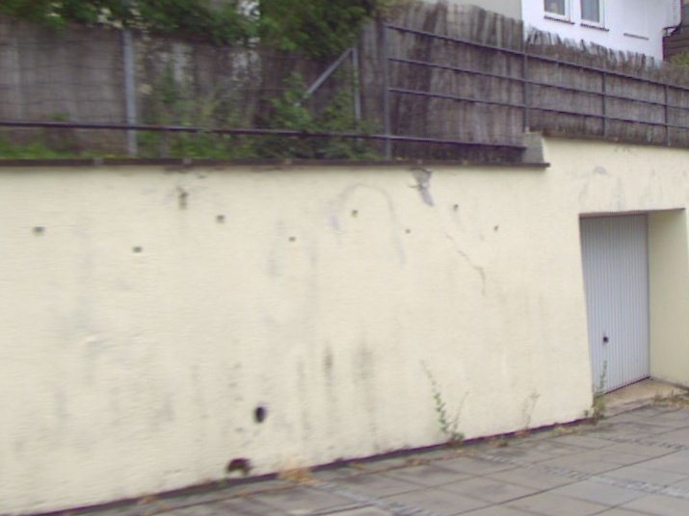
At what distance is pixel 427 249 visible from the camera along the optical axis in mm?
7330

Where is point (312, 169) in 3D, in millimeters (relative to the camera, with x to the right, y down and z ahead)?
(-215, -578, 6483)

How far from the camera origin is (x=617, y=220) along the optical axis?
1074 centimetres

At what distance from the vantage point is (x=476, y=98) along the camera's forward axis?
8.26m

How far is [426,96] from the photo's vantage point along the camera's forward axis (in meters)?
7.86

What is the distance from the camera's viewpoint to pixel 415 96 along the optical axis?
7831 mm

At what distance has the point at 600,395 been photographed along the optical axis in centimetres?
935

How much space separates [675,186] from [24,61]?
7.83 m

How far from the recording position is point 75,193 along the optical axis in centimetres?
523

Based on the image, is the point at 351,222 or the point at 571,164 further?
the point at 571,164

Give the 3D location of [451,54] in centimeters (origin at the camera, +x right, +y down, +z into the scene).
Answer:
(90, -164, 800)

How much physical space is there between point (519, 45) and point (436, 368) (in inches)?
126

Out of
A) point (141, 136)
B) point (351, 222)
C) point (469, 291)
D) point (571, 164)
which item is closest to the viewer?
point (141, 136)

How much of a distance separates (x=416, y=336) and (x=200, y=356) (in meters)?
2.02

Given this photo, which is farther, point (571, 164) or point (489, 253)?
point (571, 164)

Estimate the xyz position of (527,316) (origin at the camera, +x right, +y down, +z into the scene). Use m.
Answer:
(1.60, 0.49, 8.37)

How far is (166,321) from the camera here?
5.60 metres

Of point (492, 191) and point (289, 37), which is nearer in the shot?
point (289, 37)

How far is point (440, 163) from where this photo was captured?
297 inches

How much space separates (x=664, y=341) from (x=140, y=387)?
7.85 meters

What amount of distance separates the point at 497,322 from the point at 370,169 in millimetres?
1952

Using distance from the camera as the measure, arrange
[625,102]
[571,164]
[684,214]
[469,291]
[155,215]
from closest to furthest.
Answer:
[155,215], [469,291], [571,164], [625,102], [684,214]

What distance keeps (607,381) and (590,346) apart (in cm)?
97
